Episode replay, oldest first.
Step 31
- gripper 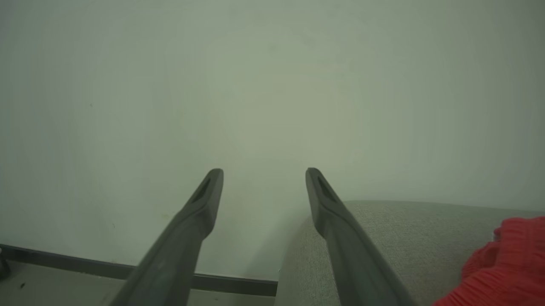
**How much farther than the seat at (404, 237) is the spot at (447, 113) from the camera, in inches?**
about 3.9 in

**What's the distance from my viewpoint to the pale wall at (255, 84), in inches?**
about 12.8 in

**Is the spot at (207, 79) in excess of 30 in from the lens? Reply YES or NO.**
NO

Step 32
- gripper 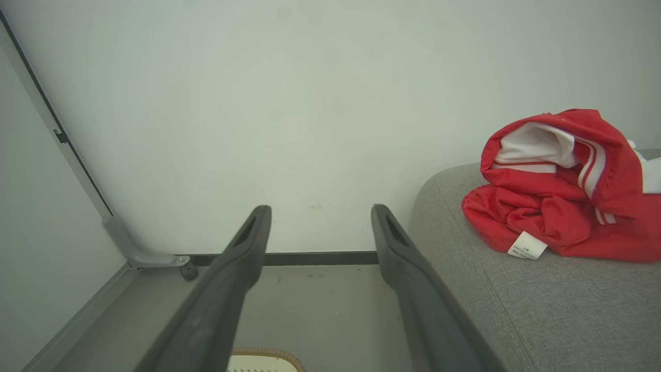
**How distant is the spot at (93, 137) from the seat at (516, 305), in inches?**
about 37.3 in

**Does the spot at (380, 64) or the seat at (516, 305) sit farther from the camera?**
the spot at (380, 64)

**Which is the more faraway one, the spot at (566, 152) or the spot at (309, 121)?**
the spot at (309, 121)

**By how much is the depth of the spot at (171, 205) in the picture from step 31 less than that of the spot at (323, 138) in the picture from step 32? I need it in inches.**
6.4 in

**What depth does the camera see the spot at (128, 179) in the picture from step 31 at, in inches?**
about 16.0 in

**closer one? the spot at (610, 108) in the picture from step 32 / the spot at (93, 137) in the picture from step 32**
the spot at (610, 108) in the picture from step 32

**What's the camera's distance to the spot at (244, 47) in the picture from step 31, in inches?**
about 11.9 in

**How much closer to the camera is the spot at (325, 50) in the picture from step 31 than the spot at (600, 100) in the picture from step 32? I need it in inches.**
7.3 in

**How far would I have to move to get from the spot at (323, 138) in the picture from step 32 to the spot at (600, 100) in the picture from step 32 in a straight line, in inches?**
about 22.6 in

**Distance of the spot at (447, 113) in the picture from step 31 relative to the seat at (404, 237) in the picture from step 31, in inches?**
about 9.3 in

